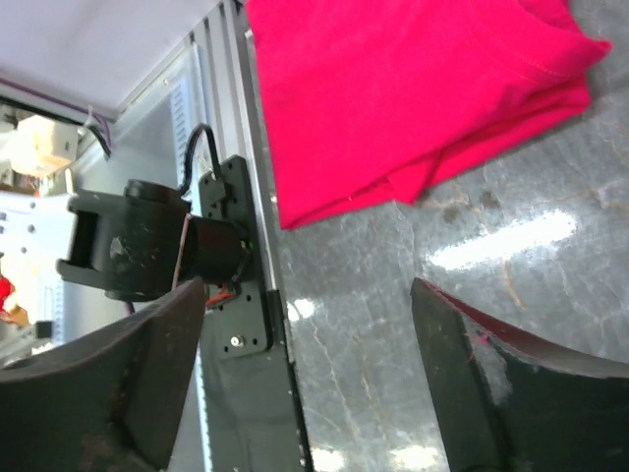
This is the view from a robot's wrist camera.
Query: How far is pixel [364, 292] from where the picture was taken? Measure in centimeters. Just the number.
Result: 29.6
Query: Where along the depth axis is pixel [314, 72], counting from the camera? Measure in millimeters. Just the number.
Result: 334
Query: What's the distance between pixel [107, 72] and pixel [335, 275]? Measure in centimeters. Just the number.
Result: 46.3
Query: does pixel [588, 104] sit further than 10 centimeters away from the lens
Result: yes
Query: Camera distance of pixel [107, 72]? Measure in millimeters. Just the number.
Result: 537
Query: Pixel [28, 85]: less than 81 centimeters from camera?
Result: yes
